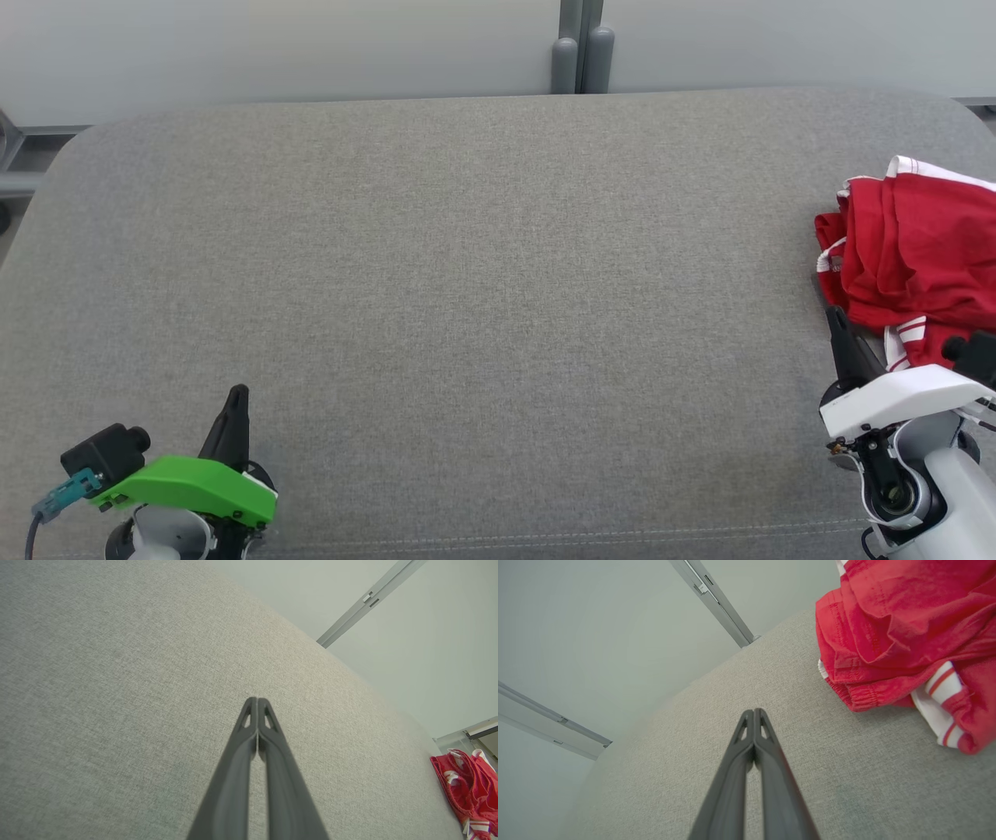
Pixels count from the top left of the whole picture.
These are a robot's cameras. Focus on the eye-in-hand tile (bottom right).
Work out whether the surface at (858, 713) or the garment at (906, 625) is the more distant one.
[A] the surface at (858, 713) [B] the garment at (906, 625)
[A] the surface at (858, 713)
Work out whether the surface at (895, 688) or the surface at (707, 598) is the more distant one.
[A] the surface at (895, 688) [B] the surface at (707, 598)
[B] the surface at (707, 598)
Work out whether the surface at (545, 613) or the surface at (860, 767) is the more distant one.
[A] the surface at (545, 613) [B] the surface at (860, 767)
[A] the surface at (545, 613)
The surface at (901, 724) — depth?
[A] 20.7cm [B] 14.5cm
[B] 14.5cm
